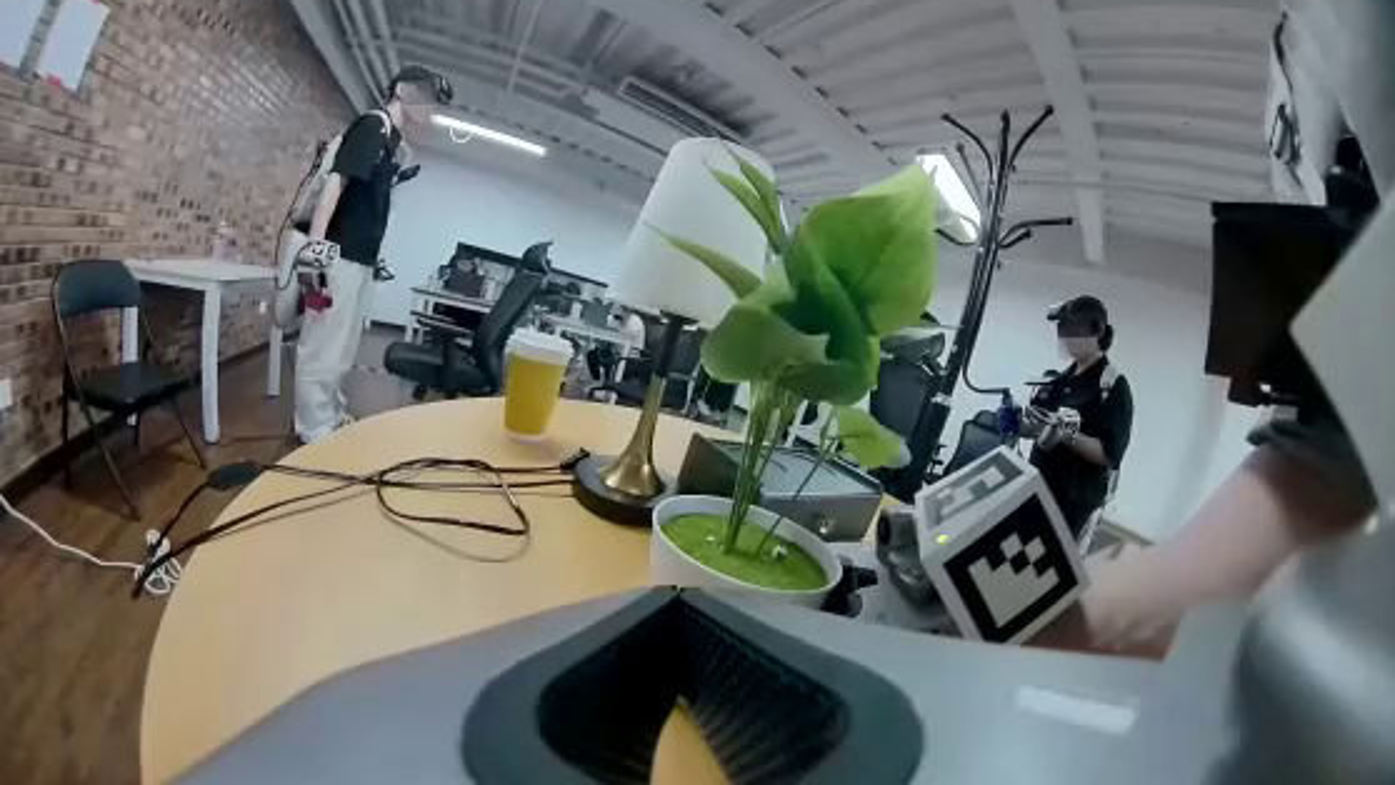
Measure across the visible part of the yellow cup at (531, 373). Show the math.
True size ≈ 14.0 cm
Edges: (511, 433), (544, 335)
Size in pixels = √((544 - 511)² + (433 - 335)²) = 103 px
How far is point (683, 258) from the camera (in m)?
0.31
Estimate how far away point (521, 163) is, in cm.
423.2
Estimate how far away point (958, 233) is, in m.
3.00
